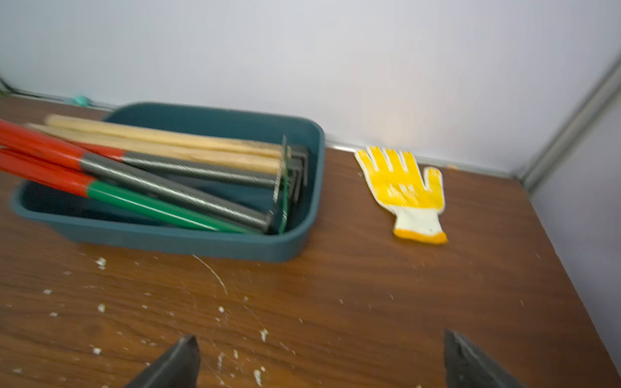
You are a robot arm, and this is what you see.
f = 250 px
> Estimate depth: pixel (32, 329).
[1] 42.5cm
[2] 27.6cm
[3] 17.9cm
2
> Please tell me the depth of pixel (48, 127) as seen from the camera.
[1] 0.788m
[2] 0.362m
2
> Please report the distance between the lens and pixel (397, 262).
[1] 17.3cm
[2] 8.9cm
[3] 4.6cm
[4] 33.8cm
4
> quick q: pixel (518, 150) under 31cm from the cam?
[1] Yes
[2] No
2
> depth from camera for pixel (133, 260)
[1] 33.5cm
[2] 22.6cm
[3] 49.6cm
1
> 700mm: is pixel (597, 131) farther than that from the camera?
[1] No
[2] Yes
1
